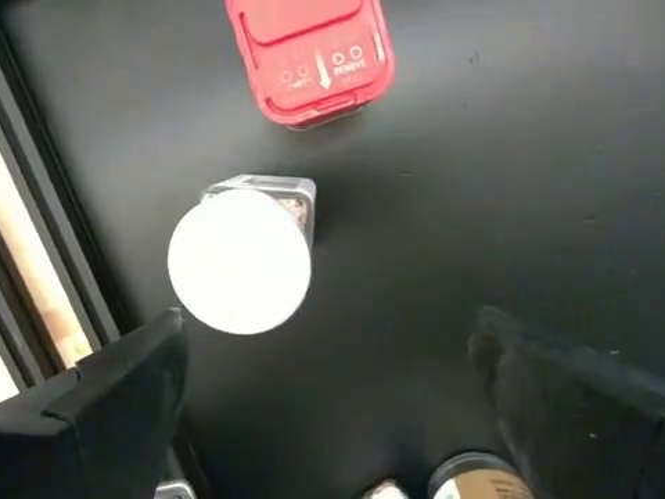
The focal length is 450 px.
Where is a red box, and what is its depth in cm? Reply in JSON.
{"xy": [309, 63], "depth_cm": 16.1}
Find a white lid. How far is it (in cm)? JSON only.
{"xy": [240, 261], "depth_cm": 14.2}
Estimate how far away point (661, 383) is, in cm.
6.8
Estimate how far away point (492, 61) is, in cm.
23.1
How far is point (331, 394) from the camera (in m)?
0.278
